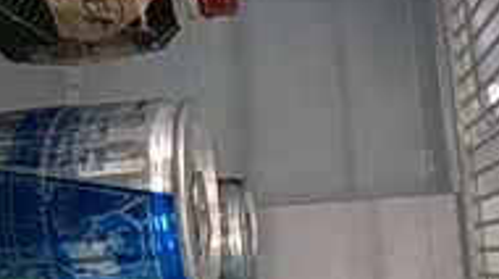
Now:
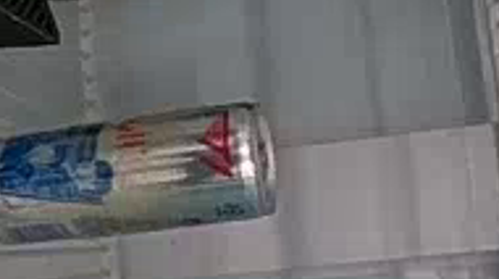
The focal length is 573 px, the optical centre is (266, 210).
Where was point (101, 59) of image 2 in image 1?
hidden
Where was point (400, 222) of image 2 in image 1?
out of view
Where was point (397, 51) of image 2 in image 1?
[369, 121]
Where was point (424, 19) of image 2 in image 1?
[394, 93]
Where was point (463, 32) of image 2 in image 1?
[430, 107]
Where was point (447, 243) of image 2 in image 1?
out of view
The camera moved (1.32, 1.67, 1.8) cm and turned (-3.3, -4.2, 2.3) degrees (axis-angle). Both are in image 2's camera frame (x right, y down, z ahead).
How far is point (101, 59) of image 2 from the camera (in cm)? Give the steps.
Match in image 1: hidden, so can't triangulate
Estimated depth ≈ 42.2 cm
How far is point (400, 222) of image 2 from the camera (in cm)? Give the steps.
Match in image 1: out of view, so can't triangulate
Estimated depth ≈ 38.1 cm
